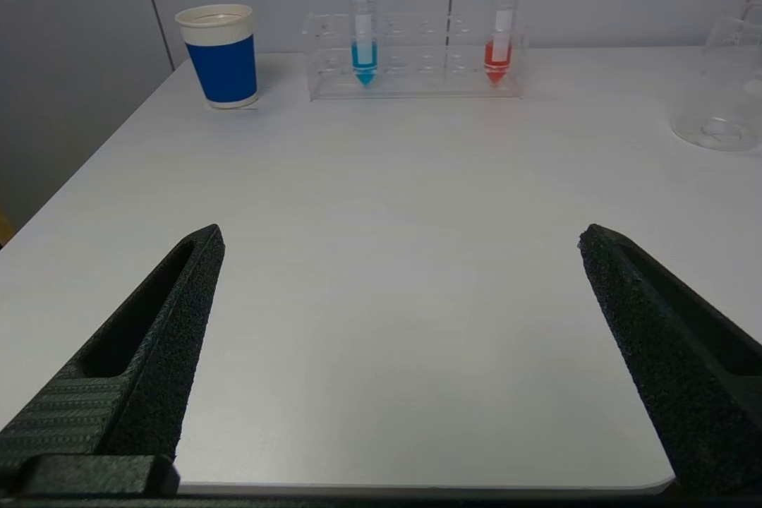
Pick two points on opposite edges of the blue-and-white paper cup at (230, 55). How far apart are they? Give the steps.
True span ~ 6.5 cm
Edge pixels: (192, 59), (254, 53)
Span in pixels = sqrt((254 - 192)**2 + (59 - 53)**2) = 62 px
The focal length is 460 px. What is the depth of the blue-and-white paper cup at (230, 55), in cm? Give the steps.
Distance from the camera = focal length * true span / span in pixels = 460 * 6.5 / 62 = 48.2 cm
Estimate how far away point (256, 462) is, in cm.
21.0
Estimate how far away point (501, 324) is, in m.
0.266
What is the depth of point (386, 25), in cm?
63.4
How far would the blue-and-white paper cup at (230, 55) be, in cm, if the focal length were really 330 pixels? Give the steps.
Distance from the camera = focal length * true span / span in pixels = 330 * 6.5 / 62 = 34.6 cm
